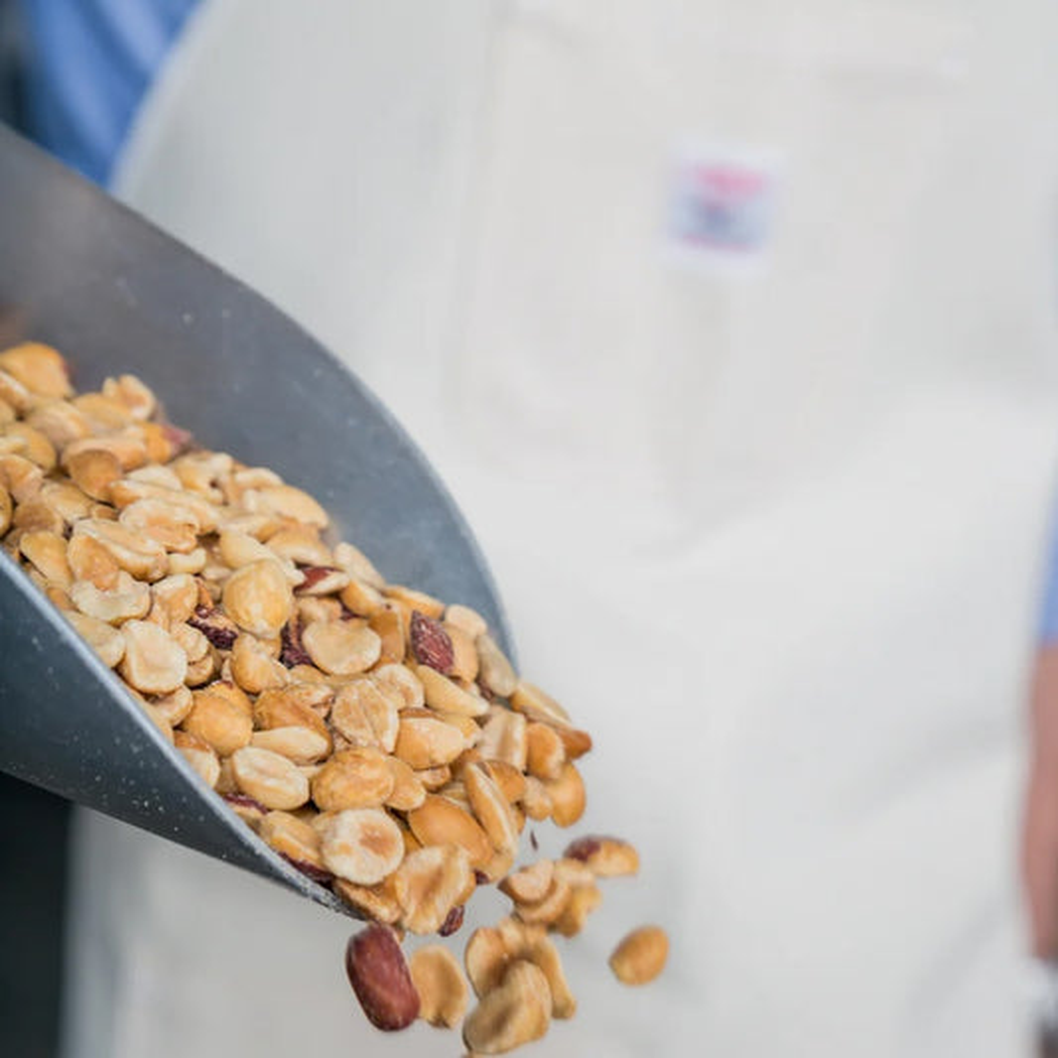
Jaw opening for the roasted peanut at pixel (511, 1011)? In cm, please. About 1 centimeter.
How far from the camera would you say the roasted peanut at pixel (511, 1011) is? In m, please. About 0.33 meters.
